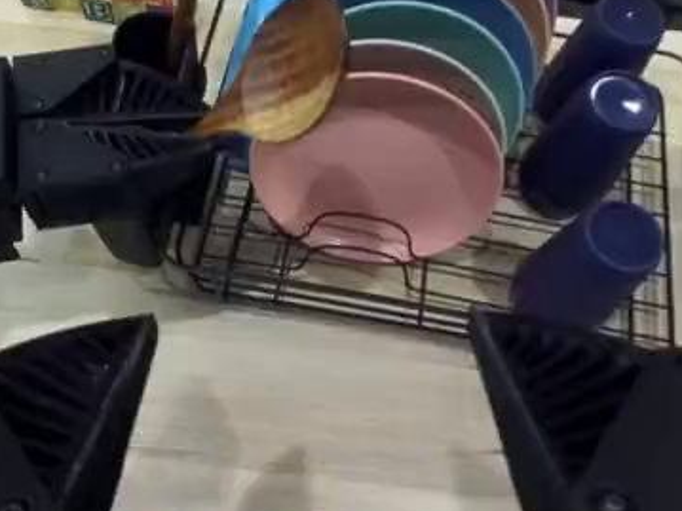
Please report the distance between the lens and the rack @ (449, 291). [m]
Approximately 0.554 m.
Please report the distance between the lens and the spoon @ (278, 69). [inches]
13.0 in.
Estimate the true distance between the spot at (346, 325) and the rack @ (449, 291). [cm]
approx 8.7 cm
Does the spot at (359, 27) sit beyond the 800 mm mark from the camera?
no
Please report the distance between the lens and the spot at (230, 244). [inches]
The camera is 21.7 in from the spot at (230, 244).
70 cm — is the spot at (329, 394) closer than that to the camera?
yes
